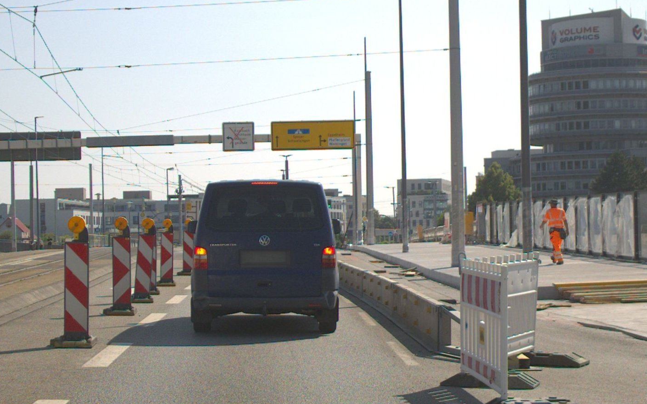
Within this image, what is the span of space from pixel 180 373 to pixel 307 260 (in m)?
4.34

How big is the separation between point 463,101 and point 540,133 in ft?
36.8

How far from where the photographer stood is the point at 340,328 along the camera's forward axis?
19543 millimetres

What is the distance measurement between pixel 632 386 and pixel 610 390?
0.85 feet

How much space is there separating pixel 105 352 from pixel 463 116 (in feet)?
86.2

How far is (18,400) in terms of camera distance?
41.6 feet

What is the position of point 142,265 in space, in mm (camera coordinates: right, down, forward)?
(-2774, 967, 24095)

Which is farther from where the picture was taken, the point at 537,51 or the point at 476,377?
the point at 537,51

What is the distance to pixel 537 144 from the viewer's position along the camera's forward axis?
31520mm

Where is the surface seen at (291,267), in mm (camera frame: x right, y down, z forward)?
(-386, 783, 18864)

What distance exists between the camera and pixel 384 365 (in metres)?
16.1

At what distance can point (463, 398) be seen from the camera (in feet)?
42.9

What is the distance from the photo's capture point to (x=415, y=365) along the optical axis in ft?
52.5

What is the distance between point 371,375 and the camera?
14966mm

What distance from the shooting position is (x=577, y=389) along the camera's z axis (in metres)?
13.9

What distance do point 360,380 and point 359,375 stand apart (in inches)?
17.1

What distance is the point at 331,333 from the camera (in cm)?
2015

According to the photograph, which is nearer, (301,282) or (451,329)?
(451,329)

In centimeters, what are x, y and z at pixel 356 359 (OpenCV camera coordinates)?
(35, 166, 1667)

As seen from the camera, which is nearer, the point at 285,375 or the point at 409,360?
the point at 285,375

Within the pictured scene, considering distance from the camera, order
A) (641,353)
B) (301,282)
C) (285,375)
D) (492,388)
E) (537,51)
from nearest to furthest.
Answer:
(492,388) < (285,375) < (641,353) < (301,282) < (537,51)

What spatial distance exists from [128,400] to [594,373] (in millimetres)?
4913

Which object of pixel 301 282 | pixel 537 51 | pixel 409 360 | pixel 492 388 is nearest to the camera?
pixel 492 388
